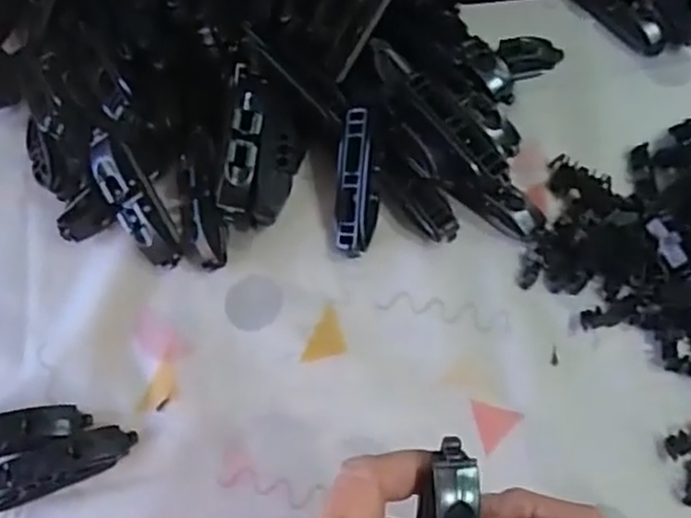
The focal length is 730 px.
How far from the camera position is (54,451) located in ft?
1.134

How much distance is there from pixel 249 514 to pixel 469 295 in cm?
15.8

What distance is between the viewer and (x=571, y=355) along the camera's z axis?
1.224 feet

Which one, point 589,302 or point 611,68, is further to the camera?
point 611,68

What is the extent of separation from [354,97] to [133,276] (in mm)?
158

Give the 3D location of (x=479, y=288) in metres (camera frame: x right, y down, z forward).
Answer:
(0.071, 0.016, 0.387)

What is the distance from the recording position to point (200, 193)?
0.401 m

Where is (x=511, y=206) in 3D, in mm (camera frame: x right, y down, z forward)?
(90, -28, 398)

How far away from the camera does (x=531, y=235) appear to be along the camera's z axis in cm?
39.9

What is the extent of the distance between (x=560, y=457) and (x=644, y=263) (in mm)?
113

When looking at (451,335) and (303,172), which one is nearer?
(451,335)

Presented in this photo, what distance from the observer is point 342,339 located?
38.5 cm

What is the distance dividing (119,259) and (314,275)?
10.8 centimetres

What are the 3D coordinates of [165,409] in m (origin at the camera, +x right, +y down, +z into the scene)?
(-0.092, 0.077, 0.370)

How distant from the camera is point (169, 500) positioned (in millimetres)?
349

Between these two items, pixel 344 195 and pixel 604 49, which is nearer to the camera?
pixel 344 195

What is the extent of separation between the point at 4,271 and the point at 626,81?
0.376 metres

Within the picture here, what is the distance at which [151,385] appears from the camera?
0.378 meters

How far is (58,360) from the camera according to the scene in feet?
1.251

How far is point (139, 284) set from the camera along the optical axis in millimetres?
401

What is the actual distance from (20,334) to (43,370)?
0.090 feet
